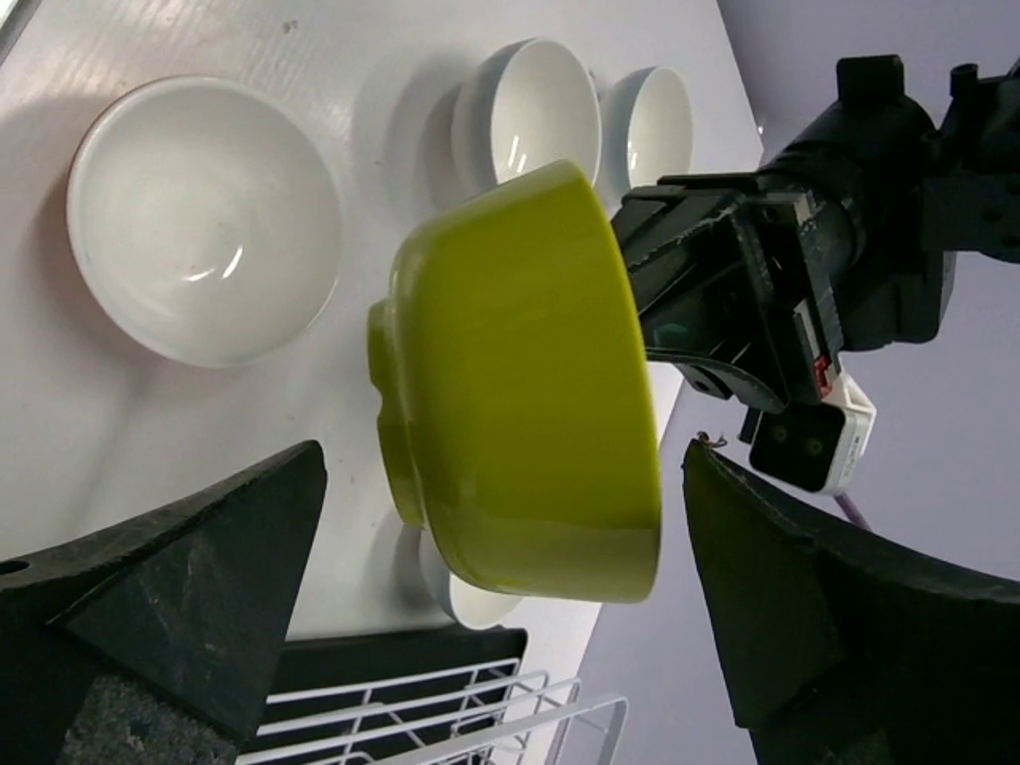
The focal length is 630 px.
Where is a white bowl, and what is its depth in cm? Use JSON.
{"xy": [203, 198], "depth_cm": 29.9}
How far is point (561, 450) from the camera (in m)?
0.113
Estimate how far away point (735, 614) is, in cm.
11.1
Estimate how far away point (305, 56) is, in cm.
32.4
